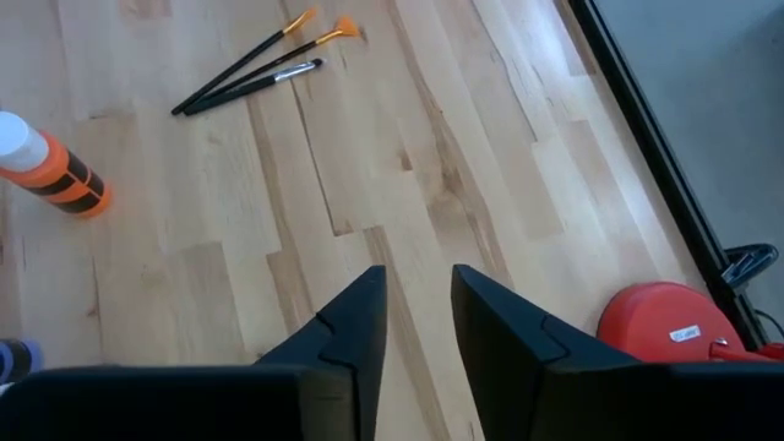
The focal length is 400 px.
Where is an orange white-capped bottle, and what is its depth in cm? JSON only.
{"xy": [42, 167], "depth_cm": 22.9}
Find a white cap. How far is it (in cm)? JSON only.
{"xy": [22, 142], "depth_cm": 21.2}
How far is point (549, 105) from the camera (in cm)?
43.3
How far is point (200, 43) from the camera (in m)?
0.36
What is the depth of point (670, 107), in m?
1.73
